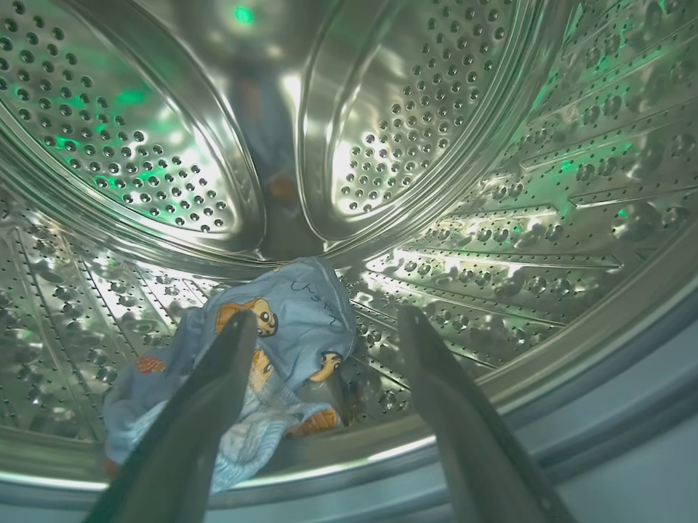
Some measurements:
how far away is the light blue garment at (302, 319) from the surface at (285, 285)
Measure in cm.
Around 3.6 cm, point to point.

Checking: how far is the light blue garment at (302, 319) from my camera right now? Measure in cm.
28.9 cm or so.

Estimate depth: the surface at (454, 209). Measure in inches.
I'd say 15.0 in.

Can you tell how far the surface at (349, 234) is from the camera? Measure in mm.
I'd say 405 mm.

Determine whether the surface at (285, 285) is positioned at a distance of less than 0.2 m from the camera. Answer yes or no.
no

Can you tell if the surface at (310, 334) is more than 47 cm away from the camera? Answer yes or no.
no

